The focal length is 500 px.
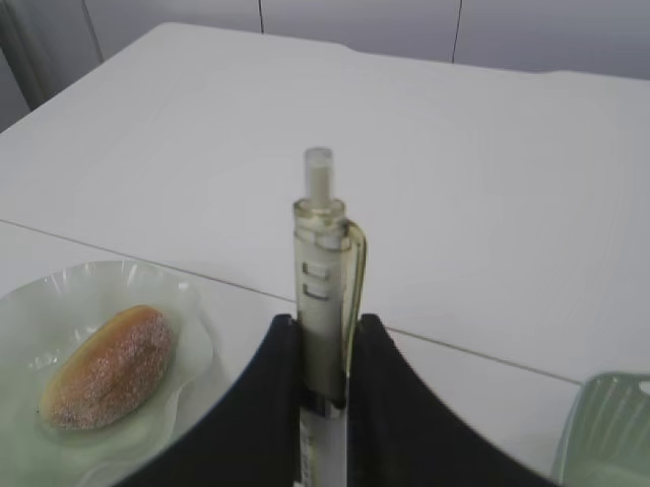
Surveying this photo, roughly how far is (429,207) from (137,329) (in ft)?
1.17

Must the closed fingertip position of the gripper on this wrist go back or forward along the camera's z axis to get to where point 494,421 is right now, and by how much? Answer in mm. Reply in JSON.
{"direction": "forward", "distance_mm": 286}

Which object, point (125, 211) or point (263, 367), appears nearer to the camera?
point (263, 367)

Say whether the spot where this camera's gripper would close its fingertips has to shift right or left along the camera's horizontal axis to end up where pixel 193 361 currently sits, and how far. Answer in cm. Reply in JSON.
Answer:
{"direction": "left", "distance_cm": 11.4}

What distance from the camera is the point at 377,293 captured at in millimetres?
513

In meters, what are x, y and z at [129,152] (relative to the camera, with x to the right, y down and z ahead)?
(-0.286, -0.103, 0.726)

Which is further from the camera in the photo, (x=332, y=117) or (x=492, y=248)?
(x=332, y=117)

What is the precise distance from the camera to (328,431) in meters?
0.12

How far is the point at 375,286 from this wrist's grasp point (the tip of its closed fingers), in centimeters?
40.4

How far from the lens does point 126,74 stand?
0.92m

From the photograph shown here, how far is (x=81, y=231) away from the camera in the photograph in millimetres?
603

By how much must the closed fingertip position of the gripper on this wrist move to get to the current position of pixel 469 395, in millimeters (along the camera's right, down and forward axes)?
(122, 120, 304)

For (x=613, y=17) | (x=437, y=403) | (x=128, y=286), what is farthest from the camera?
(x=613, y=17)

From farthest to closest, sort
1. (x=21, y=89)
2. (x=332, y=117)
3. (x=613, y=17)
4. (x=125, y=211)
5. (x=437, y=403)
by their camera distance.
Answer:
1. (x=21, y=89)
2. (x=613, y=17)
3. (x=332, y=117)
4. (x=125, y=211)
5. (x=437, y=403)

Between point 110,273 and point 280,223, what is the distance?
0.20 meters

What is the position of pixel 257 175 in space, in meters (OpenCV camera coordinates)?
(-0.094, -0.066, 0.673)

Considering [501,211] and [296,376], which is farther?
[501,211]

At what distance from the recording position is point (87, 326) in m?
0.48

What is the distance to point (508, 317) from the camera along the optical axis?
0.48 meters

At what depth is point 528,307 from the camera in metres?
0.49

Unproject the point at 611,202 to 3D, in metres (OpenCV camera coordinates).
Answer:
(0.341, -0.026, 0.601)

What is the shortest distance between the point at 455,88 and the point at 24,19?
3.926ft

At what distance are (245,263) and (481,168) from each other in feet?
1.10

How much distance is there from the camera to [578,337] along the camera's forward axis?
464 millimetres

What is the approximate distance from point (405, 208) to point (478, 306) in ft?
0.53

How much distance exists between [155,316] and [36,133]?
496 millimetres

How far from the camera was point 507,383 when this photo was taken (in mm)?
432
